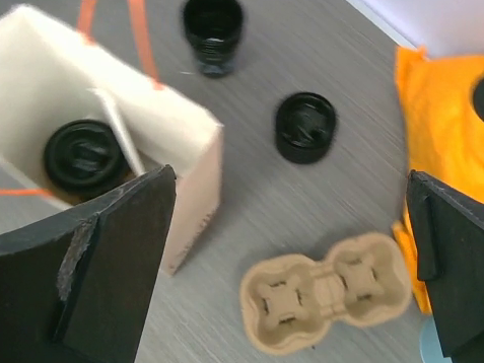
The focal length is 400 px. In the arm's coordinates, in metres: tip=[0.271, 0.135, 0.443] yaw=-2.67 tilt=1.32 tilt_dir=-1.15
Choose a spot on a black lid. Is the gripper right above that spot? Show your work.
Black lid: at (305, 118)
Where the gripper would land: (237, 277)
Error right in the image ≈ 0.081 m
Error up in the image ≈ 0.214 m
Image right, in the arm's axes = (cos(yaw), sin(yaw)) = (cos(-2.67), sin(-2.67)) = (-0.891, -0.454)
Image up, in the arm's axes = (-sin(yaw), cos(yaw)) = (0.454, -0.891)
Move = error right · image right + error up · image up = 0.081 · (-0.891, -0.454) + 0.214 · (0.454, -0.891) = (0.025, -0.227) m
Target = tip + move = (0.271, 0.135) + (0.025, -0.227) = (0.296, -0.092) m
Distance to move = √(0.025² + (-0.227)²) = 0.228 m
Lined up (within 0.02 m)? 0.228 ≥ 0.02, so no
